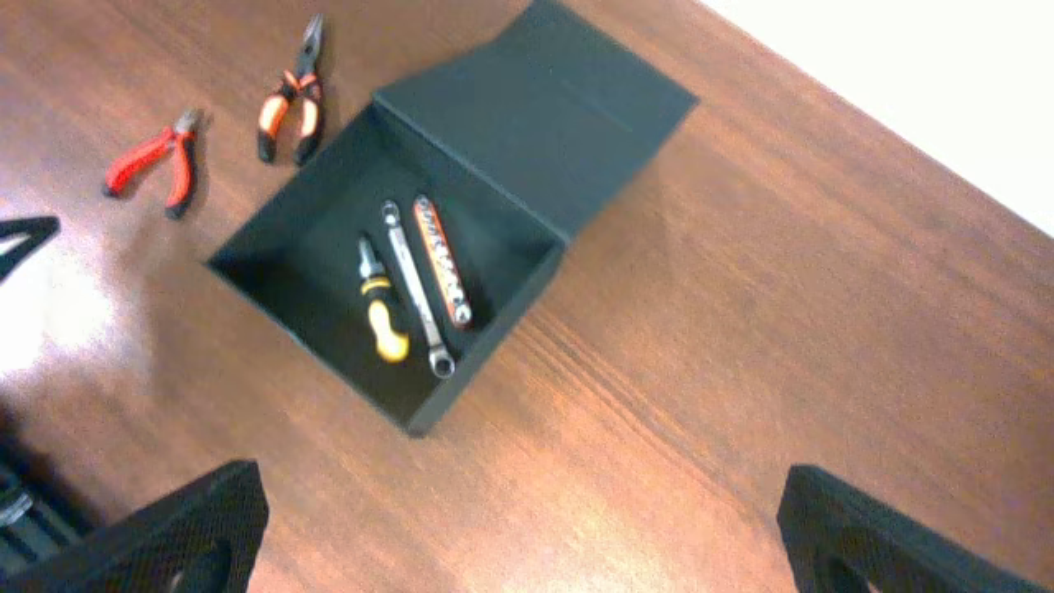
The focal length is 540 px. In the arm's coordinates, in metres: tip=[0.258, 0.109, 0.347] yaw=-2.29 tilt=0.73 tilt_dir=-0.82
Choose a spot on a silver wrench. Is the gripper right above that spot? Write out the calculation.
Silver wrench: at (437, 351)
Where the gripper would land: (485, 463)
Error right in the picture ~ -0.042 m
Error up in the picture ~ 0.089 m
Picture right, in the arm's axes = (cos(yaw), sin(yaw)) = (cos(-2.29), sin(-2.29)) = (-0.659, -0.752)
Picture up, in the arm's axes = (-sin(yaw), cos(yaw)) = (0.752, -0.659)
Move = error right * picture right + error up * picture up = -0.042 * (-0.659, -0.752) + 0.089 * (0.752, -0.659) = (0.095, -0.027) m
Target = tip + move = (0.258, 0.109) + (0.095, -0.027) = (0.353, 0.082) m
Distance to move = sqrt(0.095**2 + (-0.027)**2) = 0.099 m
Lined up (within 0.02 m)? 0.099 >= 0.02, so no
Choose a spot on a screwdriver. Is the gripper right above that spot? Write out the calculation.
Screwdriver: at (392, 340)
Where the gripper would land: (485, 463)
Error right in the picture ~ -0.077 m
Error up in the picture ~ 0.094 m
Picture right, in the arm's axes = (cos(yaw), sin(yaw)) = (cos(-2.29), sin(-2.29)) = (-0.659, -0.752)
Picture up, in the arm's axes = (-sin(yaw), cos(yaw)) = (0.752, -0.659)
Move = error right * picture right + error up * picture up = -0.077 * (-0.659, -0.752) + 0.094 * (0.752, -0.659) = (0.121, -0.004) m
Target = tip + move = (0.258, 0.109) + (0.121, -0.004) = (0.379, 0.105) m
Distance to move = sqrt(0.121**2 + (-0.004)**2) = 0.121 m
Lined up (within 0.02 m)? 0.121 >= 0.02, so no
